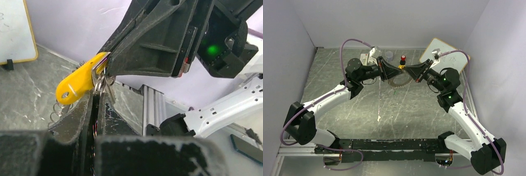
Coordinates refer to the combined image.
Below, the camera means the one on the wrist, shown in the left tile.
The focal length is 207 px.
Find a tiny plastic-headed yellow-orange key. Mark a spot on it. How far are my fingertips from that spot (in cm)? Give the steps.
Where the fingertips would meet: at (108, 97), depth ~ 14.9 cm
Tiny plastic-headed yellow-orange key: at (75, 88), depth ~ 13.1 cm
Forward = object depth - fingertip depth = 13.1 - 14.9 = -1.8 cm
Right of the fingertips ~ -2.1 cm
Down from the fingertips ~ -0.8 cm
Distance = sqrt(forward**2 + right**2 + down**2) = sqrt((-1.8)**2 + (-2.1)**2 + (-0.8)**2) = 2.9 cm
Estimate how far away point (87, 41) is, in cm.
73.7
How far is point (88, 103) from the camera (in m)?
0.114
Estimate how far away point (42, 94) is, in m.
0.567
